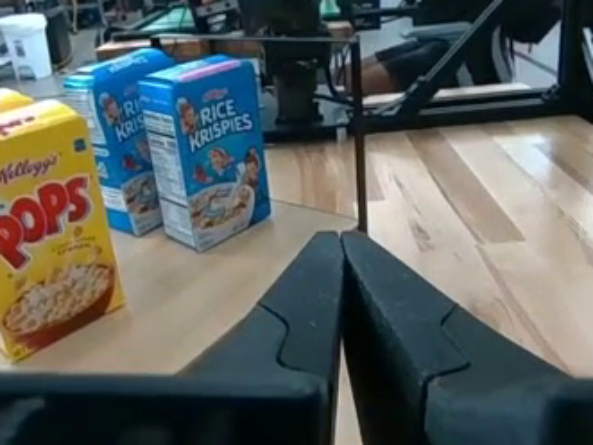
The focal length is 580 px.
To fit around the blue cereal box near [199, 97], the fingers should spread 7.9 cm.
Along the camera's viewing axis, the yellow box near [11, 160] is 29.8 cm out.
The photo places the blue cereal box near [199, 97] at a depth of 38.8 cm.
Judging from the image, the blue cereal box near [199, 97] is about 12.7 cm long.
